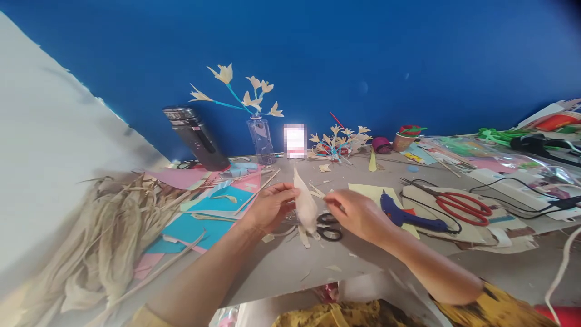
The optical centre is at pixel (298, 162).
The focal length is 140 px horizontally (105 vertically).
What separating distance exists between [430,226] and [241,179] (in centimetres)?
49.7

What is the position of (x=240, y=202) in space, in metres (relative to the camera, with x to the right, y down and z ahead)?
(-0.154, 0.139, 0.379)

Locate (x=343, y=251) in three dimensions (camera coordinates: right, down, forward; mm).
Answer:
(88, 230, 280)

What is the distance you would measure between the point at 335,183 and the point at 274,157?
0.259 meters

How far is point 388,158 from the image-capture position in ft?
1.839

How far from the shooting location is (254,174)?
47.3 centimetres

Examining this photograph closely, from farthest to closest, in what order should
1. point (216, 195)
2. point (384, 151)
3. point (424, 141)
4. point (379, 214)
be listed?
point (424, 141), point (384, 151), point (216, 195), point (379, 214)

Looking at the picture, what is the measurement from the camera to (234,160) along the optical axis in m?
0.562

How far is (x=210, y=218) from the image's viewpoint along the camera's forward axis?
1.076 feet

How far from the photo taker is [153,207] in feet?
1.066

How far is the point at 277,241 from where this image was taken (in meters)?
0.297

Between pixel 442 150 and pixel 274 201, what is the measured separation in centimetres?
74.6

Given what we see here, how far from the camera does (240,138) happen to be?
0.506m

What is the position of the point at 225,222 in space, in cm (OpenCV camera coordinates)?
(-16.9, 18.3, 33.0)

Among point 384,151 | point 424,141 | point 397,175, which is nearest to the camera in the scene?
point 397,175

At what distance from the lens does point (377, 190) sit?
0.408 meters

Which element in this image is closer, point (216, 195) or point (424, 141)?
point (216, 195)

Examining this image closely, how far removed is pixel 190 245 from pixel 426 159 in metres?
0.793

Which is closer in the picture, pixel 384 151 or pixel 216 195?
pixel 216 195

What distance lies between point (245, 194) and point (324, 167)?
277mm

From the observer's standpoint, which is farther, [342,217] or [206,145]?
[206,145]

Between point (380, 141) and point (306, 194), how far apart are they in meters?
0.481

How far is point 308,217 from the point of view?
0.272m
